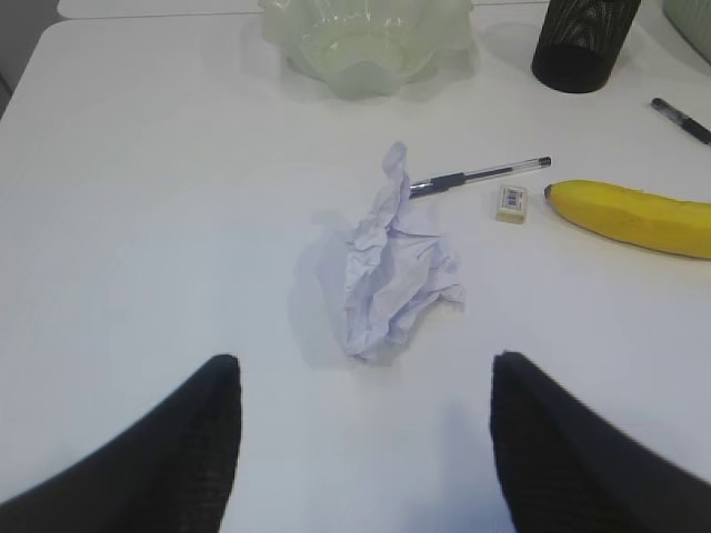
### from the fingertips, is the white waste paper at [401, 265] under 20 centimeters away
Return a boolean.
false

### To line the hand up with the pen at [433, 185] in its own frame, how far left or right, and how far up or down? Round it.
right 6 centimeters, then down 5 centimeters

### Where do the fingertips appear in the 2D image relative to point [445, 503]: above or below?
above

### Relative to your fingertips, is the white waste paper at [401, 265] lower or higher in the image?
higher

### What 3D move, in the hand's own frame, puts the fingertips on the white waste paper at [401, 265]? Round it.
right 3 centimeters, then down 7 centimeters, then forward 23 centimeters

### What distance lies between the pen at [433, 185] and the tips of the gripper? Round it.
37 centimeters

